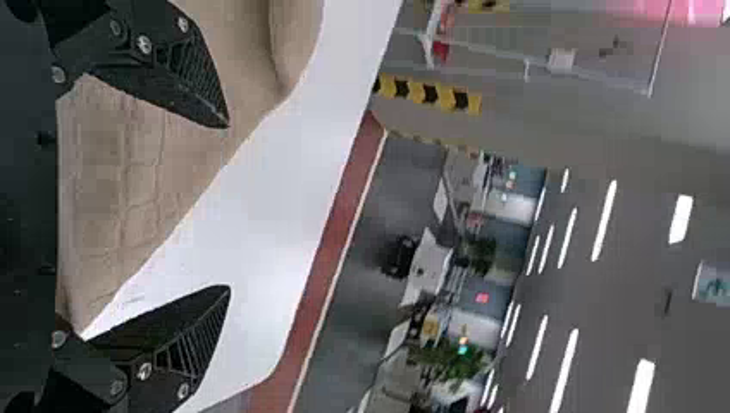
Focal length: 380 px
At what distance from the camera does the spot at x=629, y=234 appear? No need to be exact.
approx. 16 feet
need distance the spot at x=629, y=234 to the spot at x=384, y=272
No need to be exact.
approx. 10 feet
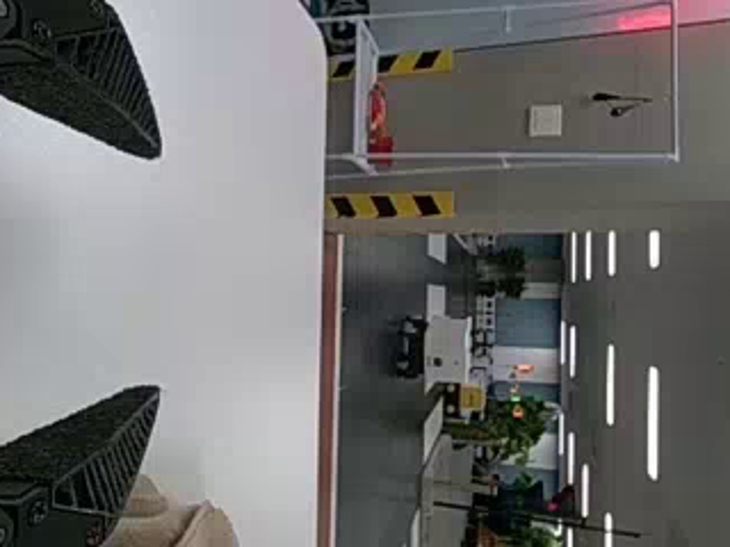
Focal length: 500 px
At what distance from the camera does the spot at x=418, y=497 appear? No need to be exact.
approx. 21 feet
need distance the spot at x=368, y=276 to the spot at x=354, y=518
No need to be exact.
approx. 6 feet
